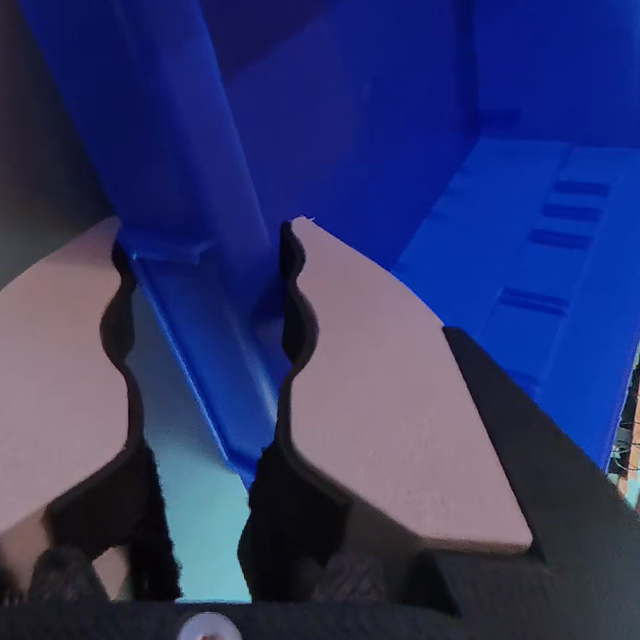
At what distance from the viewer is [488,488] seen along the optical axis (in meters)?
0.077

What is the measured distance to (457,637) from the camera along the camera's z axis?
58 millimetres

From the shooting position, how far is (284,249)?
0.398ft

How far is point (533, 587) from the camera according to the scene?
6.8 centimetres

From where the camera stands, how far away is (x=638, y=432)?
8.485 ft

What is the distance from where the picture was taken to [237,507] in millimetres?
220
